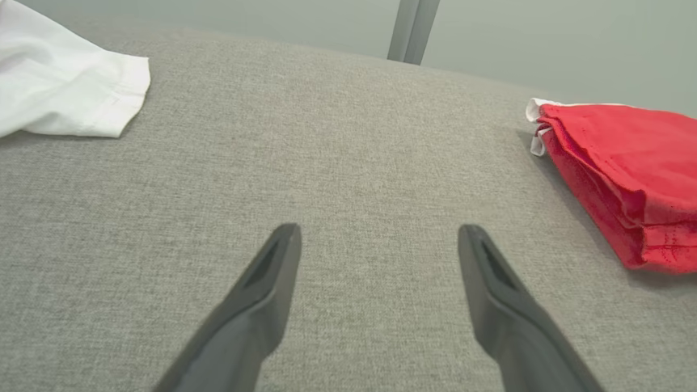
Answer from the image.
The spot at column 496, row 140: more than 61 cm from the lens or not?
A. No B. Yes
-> A
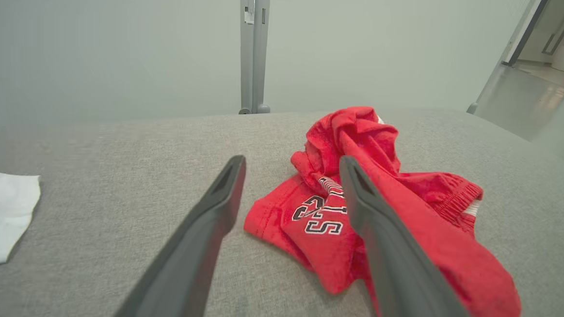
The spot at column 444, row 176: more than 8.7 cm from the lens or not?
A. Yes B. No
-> A
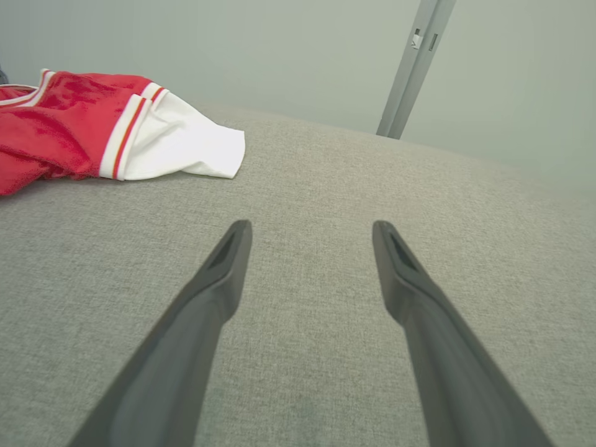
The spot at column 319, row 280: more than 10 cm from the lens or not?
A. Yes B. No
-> A
